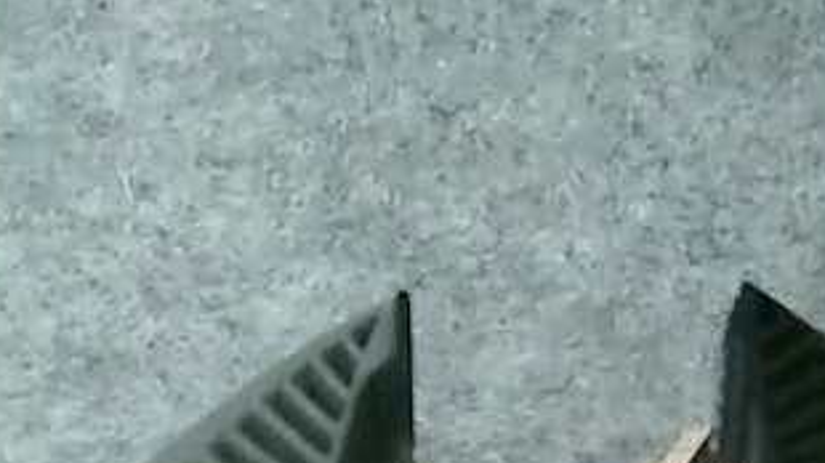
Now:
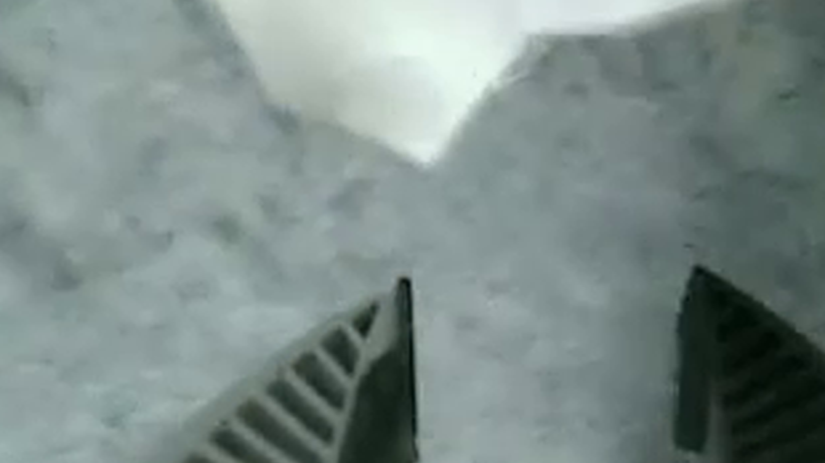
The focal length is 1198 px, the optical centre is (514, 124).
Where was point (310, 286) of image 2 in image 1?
[703, 36]
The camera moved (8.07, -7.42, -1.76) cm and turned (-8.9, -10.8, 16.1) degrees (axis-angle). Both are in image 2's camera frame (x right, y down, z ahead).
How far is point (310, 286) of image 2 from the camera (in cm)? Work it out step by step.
Same point in image 1: (703, 36)
Lens distortion: small
Corrected for the turn = (703, 36) rotated by (8.9, 10.8, -16.1) degrees = (888, -248)
Disparity in x = 888 − 310 = 578 px
Pixels from centre = 888 − 514 = 374 px
Depth = (focal length × move right − pixels from centre × move ahead) / disparity = (1198 × 8.07 − 374 × (-1.76)) / 578 = (9667.86 − (-658.24)) / 578 = 10326.1 / 578 = 17.9 cm
